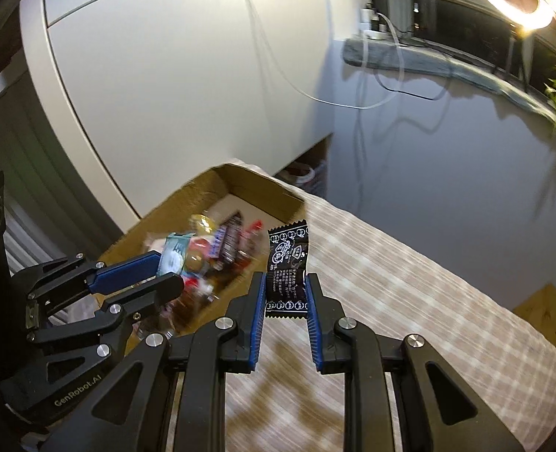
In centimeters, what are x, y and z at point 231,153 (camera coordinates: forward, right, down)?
(46.3, -9.9, -15.4)

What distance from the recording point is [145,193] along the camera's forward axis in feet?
1.154

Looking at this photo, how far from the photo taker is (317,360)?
0.069 m

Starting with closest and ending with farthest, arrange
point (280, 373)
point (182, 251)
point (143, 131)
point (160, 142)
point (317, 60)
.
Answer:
point (182, 251) → point (280, 373) → point (143, 131) → point (160, 142) → point (317, 60)

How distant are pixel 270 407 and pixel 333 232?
0.736 ft

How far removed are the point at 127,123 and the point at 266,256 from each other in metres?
0.292

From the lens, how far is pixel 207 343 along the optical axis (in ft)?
0.218

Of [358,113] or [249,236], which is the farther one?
[358,113]

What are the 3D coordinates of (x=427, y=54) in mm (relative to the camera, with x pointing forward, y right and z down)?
(331, 352, -403)

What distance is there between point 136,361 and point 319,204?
30.4cm

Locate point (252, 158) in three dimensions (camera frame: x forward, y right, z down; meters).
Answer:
(0.514, -0.060, -0.158)

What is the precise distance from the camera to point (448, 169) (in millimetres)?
490

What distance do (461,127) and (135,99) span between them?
2.266 feet

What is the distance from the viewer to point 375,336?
0.229 ft

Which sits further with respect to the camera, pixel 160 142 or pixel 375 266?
pixel 160 142

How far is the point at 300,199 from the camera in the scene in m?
0.254

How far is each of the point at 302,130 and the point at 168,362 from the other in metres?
0.631

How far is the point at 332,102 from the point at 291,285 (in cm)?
68.2

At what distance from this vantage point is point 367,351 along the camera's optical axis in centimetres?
6.3

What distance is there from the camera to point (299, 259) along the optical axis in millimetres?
116

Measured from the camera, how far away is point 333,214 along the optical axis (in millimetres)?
313

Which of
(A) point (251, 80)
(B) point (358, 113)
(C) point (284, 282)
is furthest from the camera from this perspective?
(B) point (358, 113)
